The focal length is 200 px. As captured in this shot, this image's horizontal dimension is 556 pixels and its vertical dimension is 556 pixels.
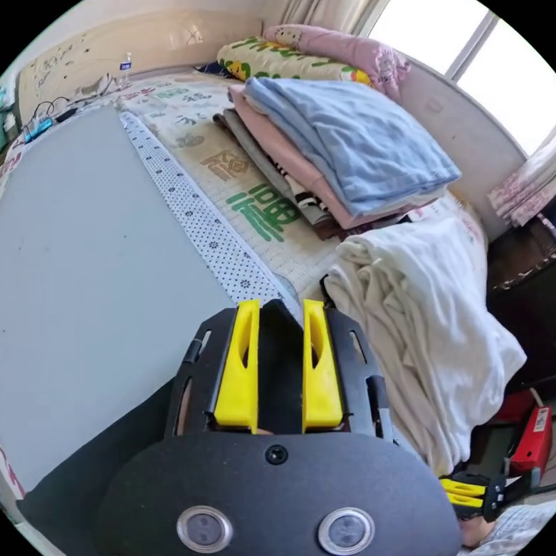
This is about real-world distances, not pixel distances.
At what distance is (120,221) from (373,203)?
0.395m

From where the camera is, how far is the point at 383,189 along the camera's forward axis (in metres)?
0.291

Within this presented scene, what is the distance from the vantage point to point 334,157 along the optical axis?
283 mm

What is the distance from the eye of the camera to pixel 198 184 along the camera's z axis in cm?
32.2

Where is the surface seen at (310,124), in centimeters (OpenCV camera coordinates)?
(5.6, -27.6, 29.7)

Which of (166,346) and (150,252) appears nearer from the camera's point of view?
(166,346)

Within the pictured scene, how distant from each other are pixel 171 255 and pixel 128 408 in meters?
0.187

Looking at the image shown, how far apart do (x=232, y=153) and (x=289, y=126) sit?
141 millimetres

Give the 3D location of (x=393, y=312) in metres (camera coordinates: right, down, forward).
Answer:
(0.139, 0.039, 0.214)

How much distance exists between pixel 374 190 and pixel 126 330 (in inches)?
15.51

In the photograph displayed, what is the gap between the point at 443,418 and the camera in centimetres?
17.4

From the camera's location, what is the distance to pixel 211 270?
24.4 cm

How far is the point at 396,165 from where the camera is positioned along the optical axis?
291mm

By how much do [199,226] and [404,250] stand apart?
266 mm

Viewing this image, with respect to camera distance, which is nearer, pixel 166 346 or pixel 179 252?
pixel 166 346

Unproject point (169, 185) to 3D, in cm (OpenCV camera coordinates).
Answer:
(-18.9, -16.6, 30.3)

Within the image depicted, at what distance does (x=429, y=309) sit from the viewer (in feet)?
0.596

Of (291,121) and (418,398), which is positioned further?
(291,121)

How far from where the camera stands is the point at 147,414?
0.443 feet

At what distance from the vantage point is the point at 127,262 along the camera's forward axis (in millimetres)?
218

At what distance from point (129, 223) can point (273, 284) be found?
0.235 meters
